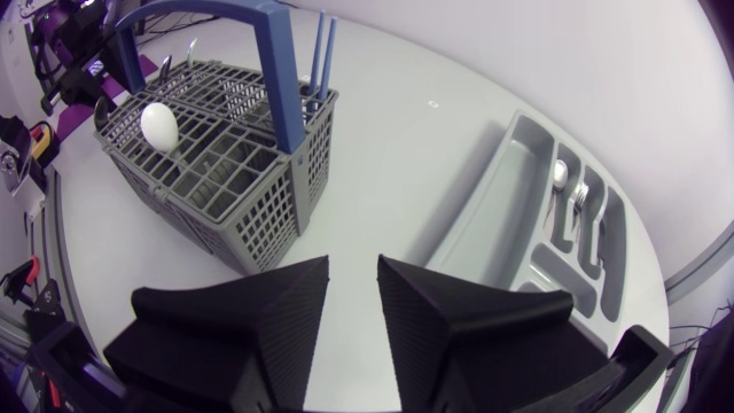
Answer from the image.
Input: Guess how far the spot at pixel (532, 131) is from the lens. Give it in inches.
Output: 14.5in
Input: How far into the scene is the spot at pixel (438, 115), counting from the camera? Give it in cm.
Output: 41.5cm
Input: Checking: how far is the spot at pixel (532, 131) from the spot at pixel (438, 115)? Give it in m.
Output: 0.173m
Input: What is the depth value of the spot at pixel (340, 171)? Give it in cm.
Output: 31.4cm
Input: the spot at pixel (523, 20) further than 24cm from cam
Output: yes
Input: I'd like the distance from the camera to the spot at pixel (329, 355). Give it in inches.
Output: 7.5in
